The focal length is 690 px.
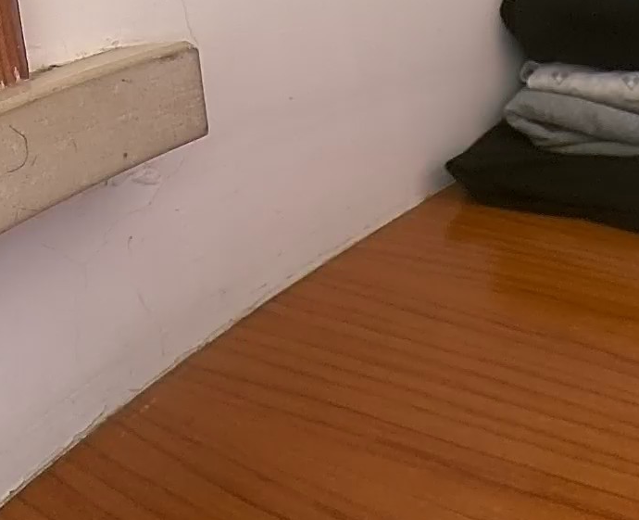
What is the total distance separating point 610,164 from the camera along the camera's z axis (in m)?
0.359

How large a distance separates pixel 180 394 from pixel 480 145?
0.239 meters

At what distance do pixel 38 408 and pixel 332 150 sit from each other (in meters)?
0.164

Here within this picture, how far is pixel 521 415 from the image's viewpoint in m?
0.202

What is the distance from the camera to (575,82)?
0.383m

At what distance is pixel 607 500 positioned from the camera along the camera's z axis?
16.5cm

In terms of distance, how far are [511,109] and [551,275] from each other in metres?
0.153

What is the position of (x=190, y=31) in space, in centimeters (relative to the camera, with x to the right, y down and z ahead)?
(-4.5, -7.8, 22.3)

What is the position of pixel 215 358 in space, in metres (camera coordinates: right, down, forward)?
(-0.038, 0.034, 0.249)

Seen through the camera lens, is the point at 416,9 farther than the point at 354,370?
Yes

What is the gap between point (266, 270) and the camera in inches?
11.02

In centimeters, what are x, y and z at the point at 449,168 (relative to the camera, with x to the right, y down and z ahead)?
(6.9, -5.1, 37.4)

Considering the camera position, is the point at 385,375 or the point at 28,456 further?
the point at 385,375

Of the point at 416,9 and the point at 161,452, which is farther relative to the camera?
the point at 416,9

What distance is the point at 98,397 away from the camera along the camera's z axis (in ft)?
0.720

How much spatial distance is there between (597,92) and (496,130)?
0.213ft

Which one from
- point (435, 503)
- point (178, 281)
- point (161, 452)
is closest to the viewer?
point (435, 503)

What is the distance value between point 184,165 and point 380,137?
0.395 ft

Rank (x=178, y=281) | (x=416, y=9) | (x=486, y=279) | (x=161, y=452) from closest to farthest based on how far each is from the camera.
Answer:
(x=161, y=452) → (x=178, y=281) → (x=486, y=279) → (x=416, y=9)

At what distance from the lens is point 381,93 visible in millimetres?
321

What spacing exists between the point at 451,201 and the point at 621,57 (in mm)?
139

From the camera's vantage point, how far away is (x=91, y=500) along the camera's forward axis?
189 millimetres

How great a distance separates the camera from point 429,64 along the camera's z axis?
1.150 ft
